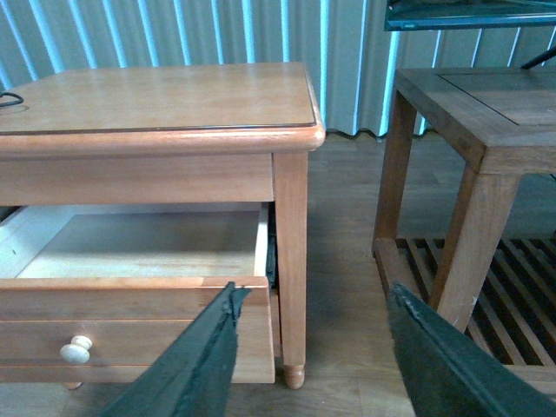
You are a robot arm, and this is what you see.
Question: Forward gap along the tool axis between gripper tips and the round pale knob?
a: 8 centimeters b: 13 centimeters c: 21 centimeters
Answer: b

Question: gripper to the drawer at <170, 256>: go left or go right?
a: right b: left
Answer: b

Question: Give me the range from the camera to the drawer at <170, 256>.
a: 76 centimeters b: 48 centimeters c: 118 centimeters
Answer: b

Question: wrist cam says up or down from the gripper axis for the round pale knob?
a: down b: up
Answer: a

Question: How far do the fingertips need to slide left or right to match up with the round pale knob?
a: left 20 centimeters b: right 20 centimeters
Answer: a

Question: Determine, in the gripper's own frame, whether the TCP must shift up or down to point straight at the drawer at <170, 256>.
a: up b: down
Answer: b

